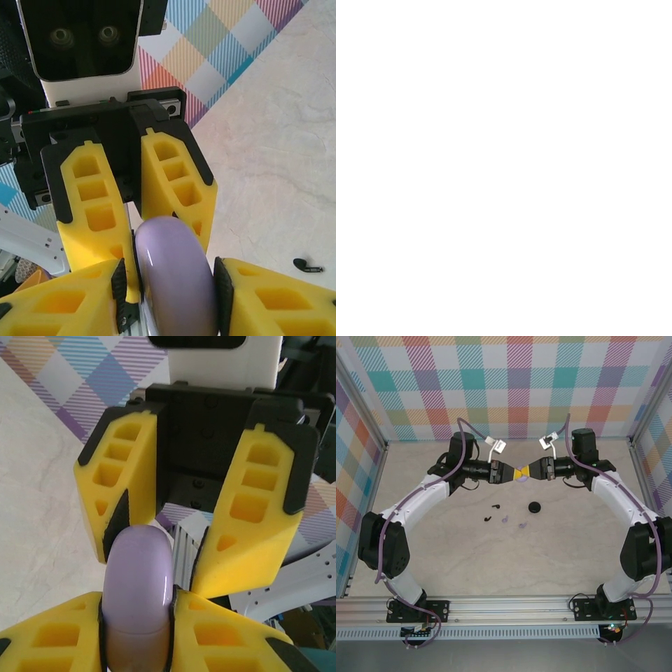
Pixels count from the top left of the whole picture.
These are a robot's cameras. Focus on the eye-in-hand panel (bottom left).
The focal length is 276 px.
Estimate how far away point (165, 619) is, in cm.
7.0
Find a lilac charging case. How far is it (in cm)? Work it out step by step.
Location: (137, 588)
Opposite edges: (101, 596), (171, 601)
Apparent size = √((171 - 101)² + (601 - 596)²) = 70 px
True size ≈ 1.9 cm
Depth = focal length × true size / apparent size = 276 × 1.9 / 70 = 7.5 cm
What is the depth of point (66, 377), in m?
0.639
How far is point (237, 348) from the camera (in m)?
0.116
